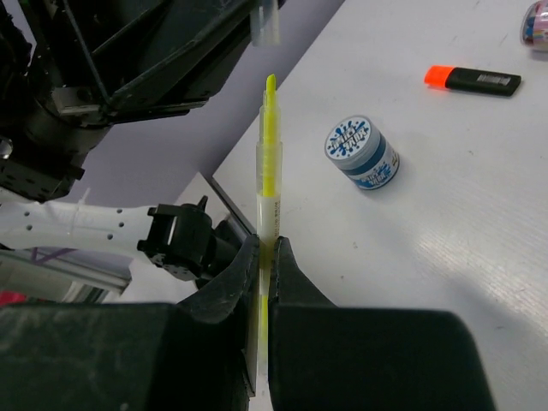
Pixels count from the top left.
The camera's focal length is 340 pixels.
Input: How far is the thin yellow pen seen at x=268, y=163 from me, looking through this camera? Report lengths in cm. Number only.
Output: 12.6
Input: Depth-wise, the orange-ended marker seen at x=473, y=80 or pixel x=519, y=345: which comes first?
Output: pixel x=519, y=345
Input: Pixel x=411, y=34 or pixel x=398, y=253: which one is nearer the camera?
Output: pixel x=398, y=253
